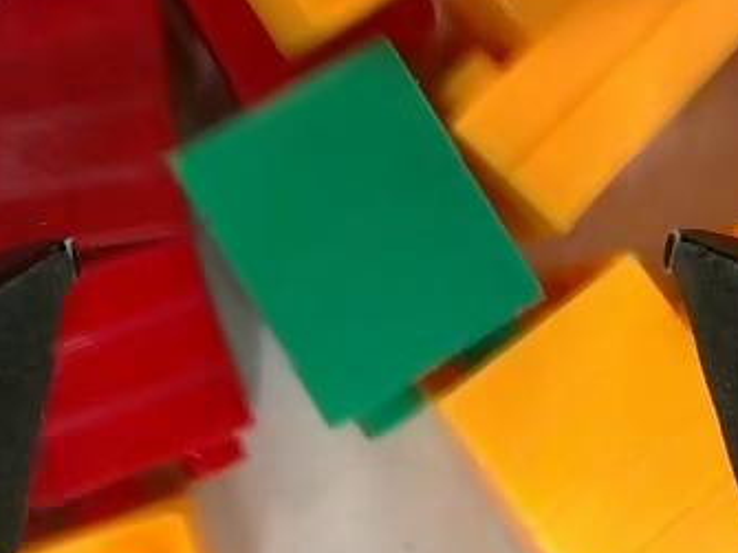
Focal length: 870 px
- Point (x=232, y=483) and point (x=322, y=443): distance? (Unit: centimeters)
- ~1.5 cm.
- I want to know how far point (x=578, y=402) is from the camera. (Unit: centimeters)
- ~11.0 cm.
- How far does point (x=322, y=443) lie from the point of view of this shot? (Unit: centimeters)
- ~13.4 cm.
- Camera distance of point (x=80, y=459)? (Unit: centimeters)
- ~11.3 cm.
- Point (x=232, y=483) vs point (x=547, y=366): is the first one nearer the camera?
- Nope.
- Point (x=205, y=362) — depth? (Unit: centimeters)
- ~11.6 cm.
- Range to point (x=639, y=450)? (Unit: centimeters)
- ~11.1 cm.
